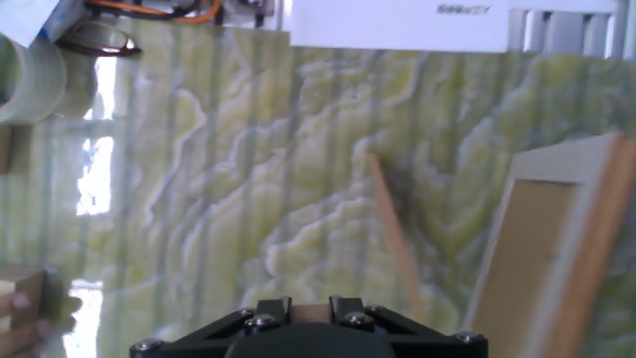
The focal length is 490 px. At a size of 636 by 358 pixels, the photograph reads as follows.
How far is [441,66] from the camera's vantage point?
18.94 inches

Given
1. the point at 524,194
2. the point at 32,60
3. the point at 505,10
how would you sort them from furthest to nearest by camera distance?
the point at 505,10
the point at 32,60
the point at 524,194

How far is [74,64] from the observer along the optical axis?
484 mm

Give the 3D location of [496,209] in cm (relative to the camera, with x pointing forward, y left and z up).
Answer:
(49.0, -17.8, -3.0)

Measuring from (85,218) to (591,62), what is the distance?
1.715ft

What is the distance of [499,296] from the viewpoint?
1.250ft

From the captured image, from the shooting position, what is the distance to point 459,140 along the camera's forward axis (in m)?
0.487

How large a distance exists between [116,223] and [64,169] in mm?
73

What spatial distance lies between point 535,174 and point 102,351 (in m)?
0.444

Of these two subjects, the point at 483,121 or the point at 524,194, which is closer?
the point at 524,194

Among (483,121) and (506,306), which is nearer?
(506,306)

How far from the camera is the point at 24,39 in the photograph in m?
0.416

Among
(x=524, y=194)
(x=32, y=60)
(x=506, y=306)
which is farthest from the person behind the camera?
(x=32, y=60)

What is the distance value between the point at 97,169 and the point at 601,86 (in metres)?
0.503

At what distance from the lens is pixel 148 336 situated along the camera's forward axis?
1.661 ft

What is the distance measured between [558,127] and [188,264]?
39.2 cm

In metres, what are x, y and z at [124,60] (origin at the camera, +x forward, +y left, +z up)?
(0.484, 0.189, 0.116)

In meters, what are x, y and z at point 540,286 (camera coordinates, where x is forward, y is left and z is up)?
(0.277, -0.124, -0.060)

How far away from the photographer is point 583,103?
19.01 inches

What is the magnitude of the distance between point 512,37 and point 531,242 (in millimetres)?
242

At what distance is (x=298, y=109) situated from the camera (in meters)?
0.486

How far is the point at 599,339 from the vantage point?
0.500m

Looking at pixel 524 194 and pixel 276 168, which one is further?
pixel 276 168
